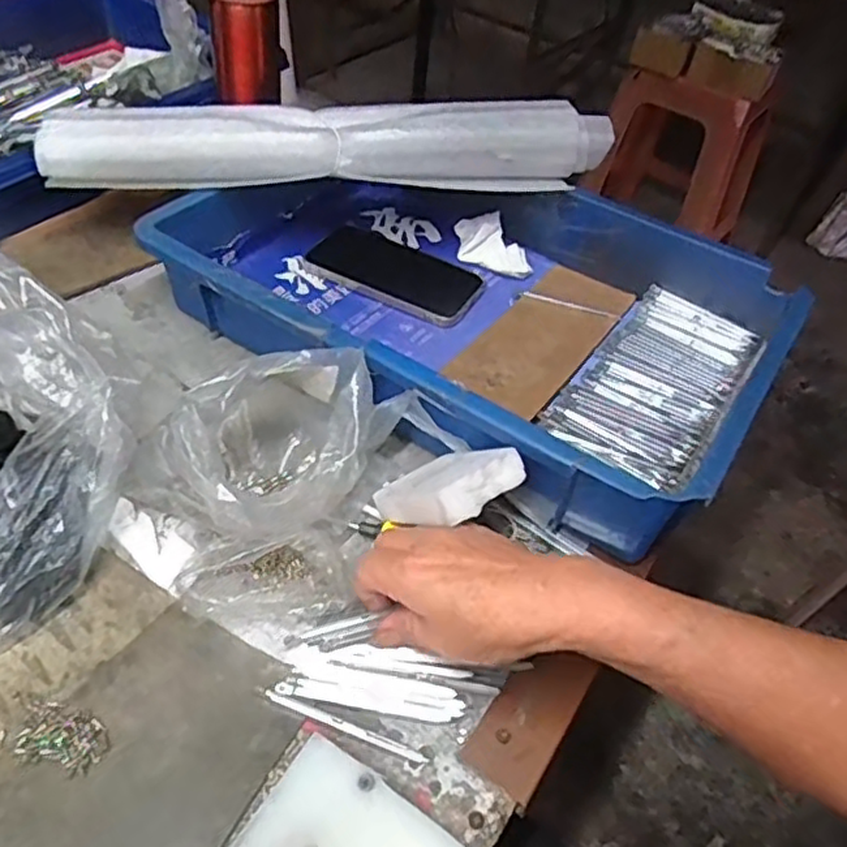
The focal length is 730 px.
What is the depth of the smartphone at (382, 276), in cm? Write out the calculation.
Edge pixels: (318, 242), (471, 306)
True size across the line of sight ~ 14.2 cm
Size in pixels = sqrt((471 - 318)**2 + (306 - 242)**2) = 166 px
Distance = focal length * true size / size in pixels = 730 * 14.2 / 166 = 62.4 cm
